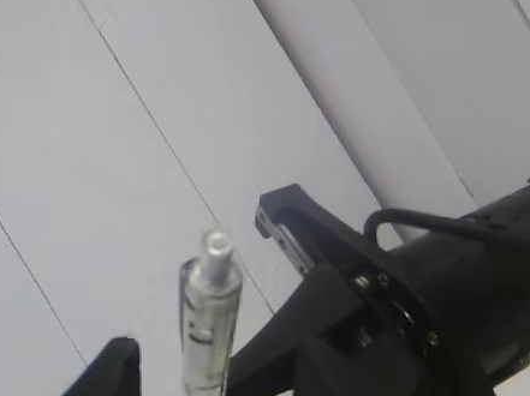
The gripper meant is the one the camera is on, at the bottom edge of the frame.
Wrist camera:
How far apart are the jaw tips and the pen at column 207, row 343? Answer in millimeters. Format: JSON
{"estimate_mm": 7}
